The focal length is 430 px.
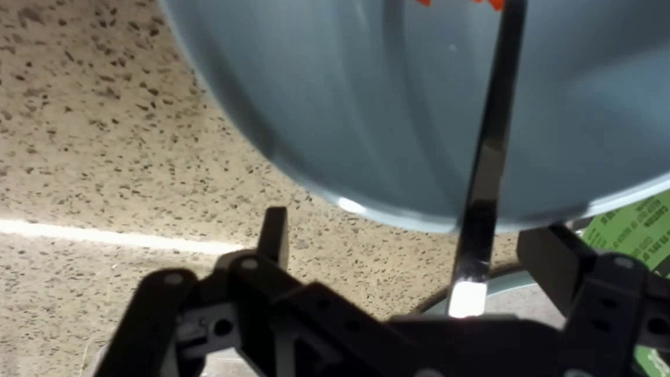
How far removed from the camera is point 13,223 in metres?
0.213

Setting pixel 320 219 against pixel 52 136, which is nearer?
pixel 52 136

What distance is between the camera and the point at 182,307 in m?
0.097

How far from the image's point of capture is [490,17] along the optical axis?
162mm

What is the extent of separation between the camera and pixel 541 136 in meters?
0.158

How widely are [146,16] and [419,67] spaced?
102 mm

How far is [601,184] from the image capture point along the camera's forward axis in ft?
0.490

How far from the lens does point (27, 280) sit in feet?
0.801

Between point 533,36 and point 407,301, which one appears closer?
point 533,36

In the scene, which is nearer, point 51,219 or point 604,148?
point 604,148

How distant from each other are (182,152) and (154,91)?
0.109ft

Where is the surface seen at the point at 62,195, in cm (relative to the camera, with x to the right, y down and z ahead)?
(-13.2, 0.4, 20.6)

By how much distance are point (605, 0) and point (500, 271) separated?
8.20 inches

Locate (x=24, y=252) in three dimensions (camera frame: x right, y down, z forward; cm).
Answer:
(-16.7, 3.5, 22.8)

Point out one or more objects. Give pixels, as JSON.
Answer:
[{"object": "spoon handle", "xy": [484, 192]}]

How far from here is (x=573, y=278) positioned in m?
0.129

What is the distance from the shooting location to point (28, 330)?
0.913 ft

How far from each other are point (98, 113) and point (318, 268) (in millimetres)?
160
